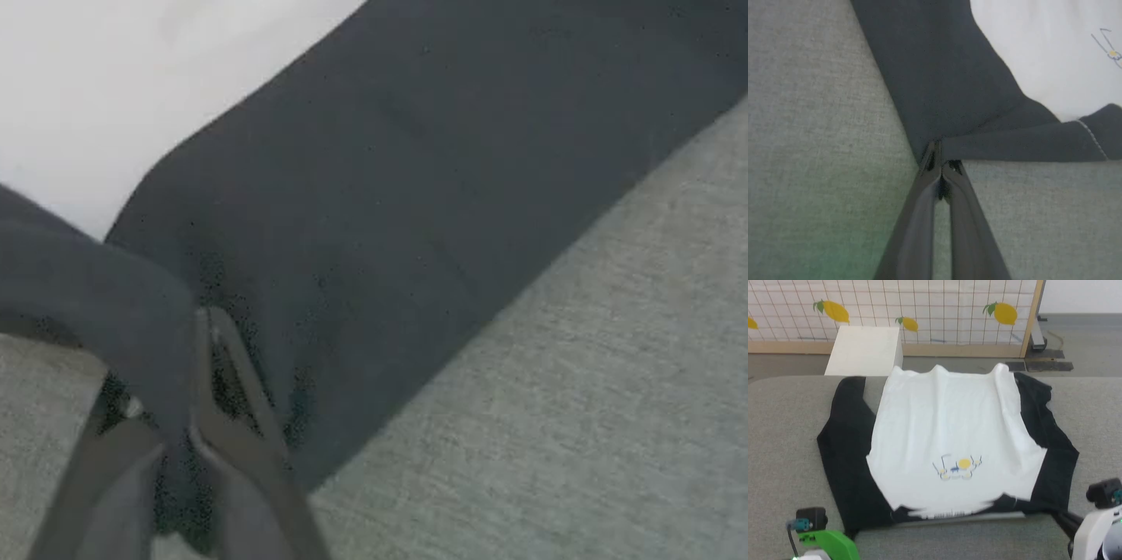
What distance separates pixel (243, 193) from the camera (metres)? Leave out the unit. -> 0.154
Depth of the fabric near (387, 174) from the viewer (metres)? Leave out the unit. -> 0.163
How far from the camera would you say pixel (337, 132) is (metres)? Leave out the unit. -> 0.165
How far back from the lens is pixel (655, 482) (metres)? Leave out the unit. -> 0.148
